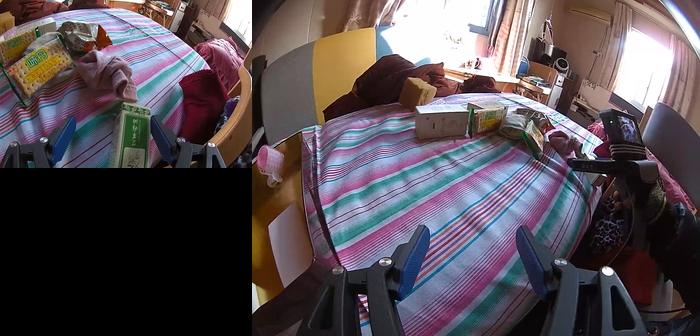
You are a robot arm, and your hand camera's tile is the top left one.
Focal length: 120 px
Query: The crumpled pink sock seen at column 109, row 73 — how wide is it in reality? Measure in inches.
Result: 2 inches
Query: Between the dark red cloth seen at column 201, row 99 and the crumpled pink sock seen at column 109, row 73, how far is it? Measure in inches.
Result: 6 inches
Query: Which one's further back, the crumpled pink sock seen at column 109, row 73 or the torn foil wrapper seen at column 82, row 35?
Result: the torn foil wrapper
